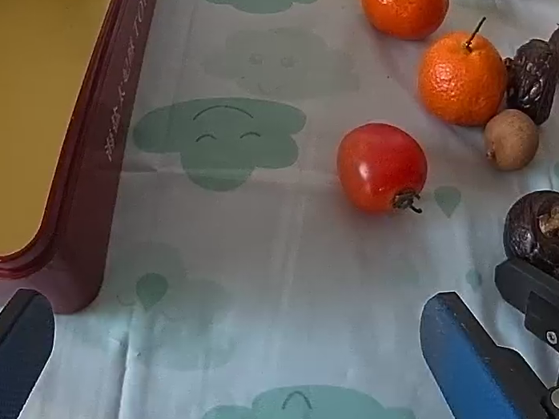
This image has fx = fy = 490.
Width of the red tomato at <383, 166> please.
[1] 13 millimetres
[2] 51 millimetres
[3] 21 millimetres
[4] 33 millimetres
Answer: [4] 33 millimetres
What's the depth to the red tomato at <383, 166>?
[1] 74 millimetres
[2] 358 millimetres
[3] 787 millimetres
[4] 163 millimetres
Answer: [4] 163 millimetres
